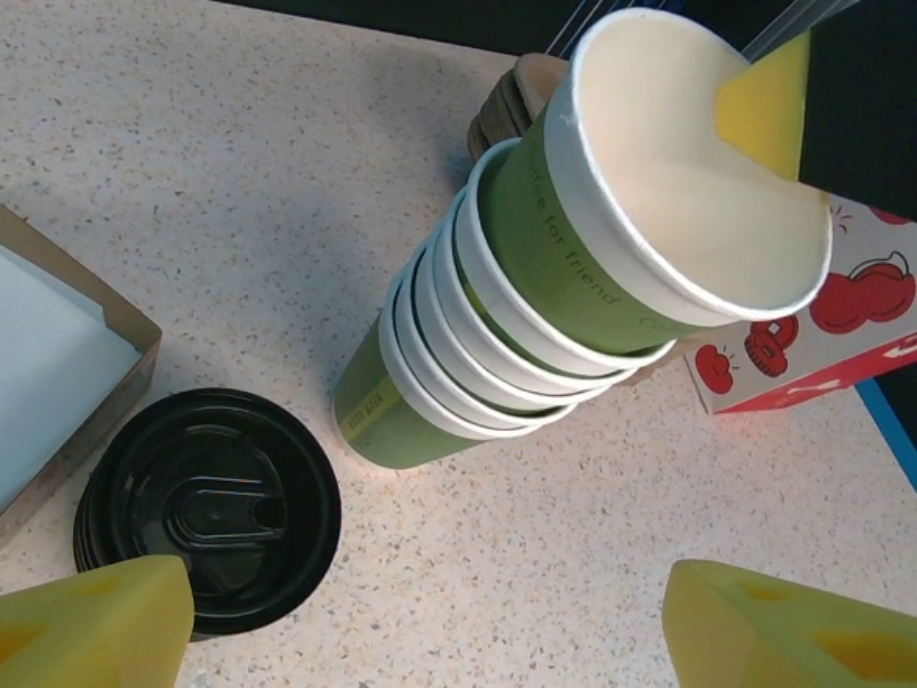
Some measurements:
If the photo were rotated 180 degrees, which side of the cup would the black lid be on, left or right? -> right
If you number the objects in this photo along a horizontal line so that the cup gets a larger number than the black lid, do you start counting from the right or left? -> left
